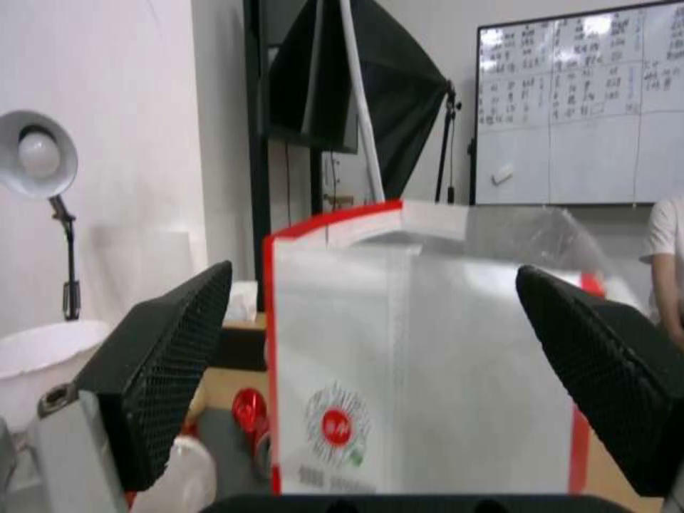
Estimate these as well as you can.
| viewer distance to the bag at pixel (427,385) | 7.9 inches |
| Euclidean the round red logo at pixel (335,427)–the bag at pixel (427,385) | 2.5 inches |
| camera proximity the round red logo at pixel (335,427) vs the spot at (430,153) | the round red logo at pixel (335,427) |
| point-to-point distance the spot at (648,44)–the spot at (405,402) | 105.6 inches |
